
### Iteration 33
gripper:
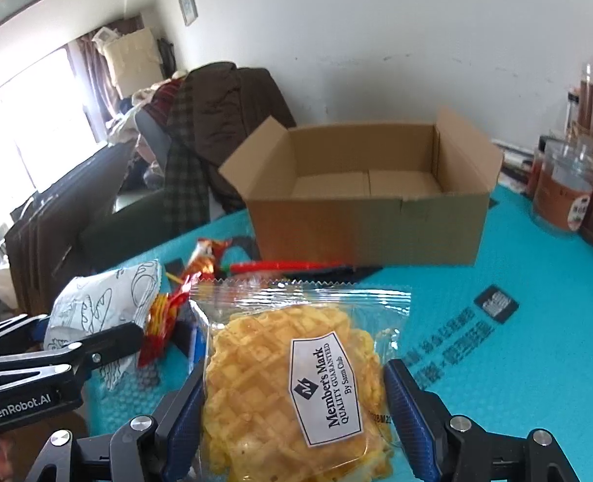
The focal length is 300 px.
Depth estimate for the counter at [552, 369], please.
About 16.3cm from the camera.
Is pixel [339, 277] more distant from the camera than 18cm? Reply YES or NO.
YES.
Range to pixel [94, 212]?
About 94.9cm from the camera.
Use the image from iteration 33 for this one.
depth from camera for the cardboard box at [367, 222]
The camera is 26.3cm from the cardboard box at [367, 222].

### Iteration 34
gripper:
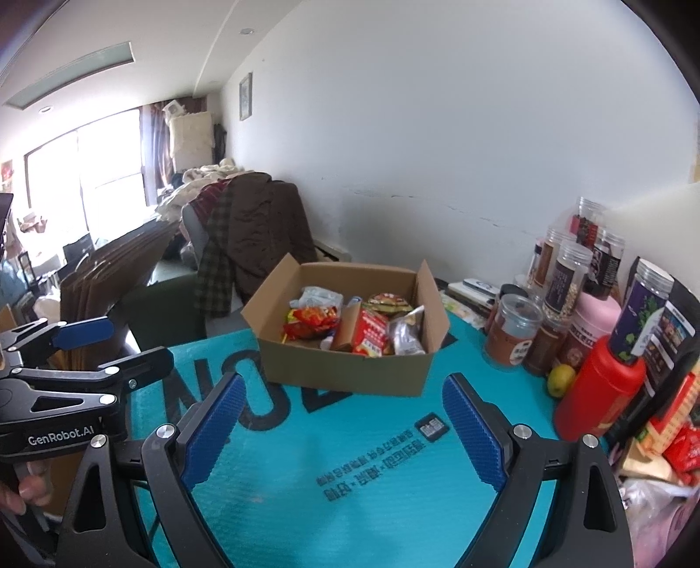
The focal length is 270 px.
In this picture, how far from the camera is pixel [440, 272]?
70.5cm, roughly.
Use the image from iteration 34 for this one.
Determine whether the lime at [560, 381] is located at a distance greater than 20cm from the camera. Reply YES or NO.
YES.
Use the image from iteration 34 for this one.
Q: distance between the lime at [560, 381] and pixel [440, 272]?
Roughly 45.0cm in a straight line.
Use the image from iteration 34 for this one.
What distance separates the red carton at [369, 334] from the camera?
Maybe 38.9cm.
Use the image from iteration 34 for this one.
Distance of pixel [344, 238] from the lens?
Looks like 104.6cm.
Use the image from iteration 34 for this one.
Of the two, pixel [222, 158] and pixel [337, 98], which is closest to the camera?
Pixel [337, 98] is closest.
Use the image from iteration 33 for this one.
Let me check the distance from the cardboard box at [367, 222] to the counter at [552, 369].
Somewhere around 21.3cm.
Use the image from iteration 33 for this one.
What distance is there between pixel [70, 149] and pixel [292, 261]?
Looks like 378.4cm.
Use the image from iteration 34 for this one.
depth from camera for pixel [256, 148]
Somewhere near 159.0cm.
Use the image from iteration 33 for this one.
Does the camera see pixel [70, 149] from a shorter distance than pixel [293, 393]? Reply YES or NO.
NO.
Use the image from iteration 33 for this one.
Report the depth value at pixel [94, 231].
It's roughly 87.4cm from the lens.
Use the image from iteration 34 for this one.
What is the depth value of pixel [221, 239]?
I'd estimate 79.0cm.
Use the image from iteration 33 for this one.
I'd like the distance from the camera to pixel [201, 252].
Somewhere near 32.2cm.
